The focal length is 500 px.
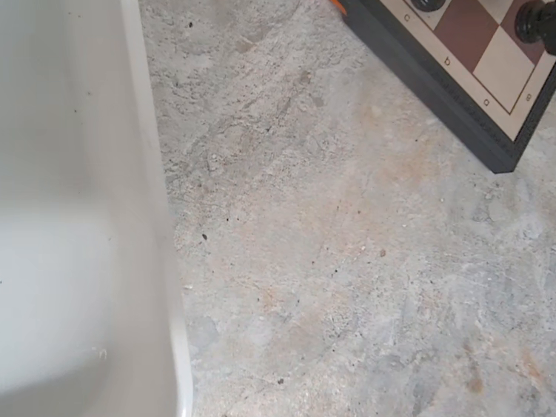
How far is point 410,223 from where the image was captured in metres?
0.278

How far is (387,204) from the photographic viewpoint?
271mm

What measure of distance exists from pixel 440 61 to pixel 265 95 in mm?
94

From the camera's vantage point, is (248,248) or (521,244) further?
(521,244)

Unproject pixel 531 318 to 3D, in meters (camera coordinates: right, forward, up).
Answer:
(0.149, 0.317, -0.062)

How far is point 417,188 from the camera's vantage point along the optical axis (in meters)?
0.279

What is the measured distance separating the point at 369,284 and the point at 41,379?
0.163 metres

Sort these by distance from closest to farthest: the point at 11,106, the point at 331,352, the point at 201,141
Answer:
the point at 11,106 → the point at 201,141 → the point at 331,352

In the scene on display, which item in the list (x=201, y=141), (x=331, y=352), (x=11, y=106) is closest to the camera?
(x=11, y=106)

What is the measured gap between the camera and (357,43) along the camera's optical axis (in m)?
0.261

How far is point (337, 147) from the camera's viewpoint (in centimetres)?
25.7

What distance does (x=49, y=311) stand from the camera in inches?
7.75

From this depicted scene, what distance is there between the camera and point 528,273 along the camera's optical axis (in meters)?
0.315

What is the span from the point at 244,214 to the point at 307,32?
0.091m

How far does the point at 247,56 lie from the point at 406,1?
3.34 inches

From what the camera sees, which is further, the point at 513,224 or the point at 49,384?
the point at 513,224

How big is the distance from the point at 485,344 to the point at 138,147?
0.782 ft

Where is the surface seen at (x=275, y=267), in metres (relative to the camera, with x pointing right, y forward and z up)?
(-0.003, 0.244, -0.027)

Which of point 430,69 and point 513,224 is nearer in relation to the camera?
point 430,69

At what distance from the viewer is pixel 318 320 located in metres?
0.255

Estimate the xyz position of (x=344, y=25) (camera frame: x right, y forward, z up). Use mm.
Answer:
(32, 257, 87)

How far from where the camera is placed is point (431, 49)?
0.854 ft

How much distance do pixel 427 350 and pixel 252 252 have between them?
117 mm
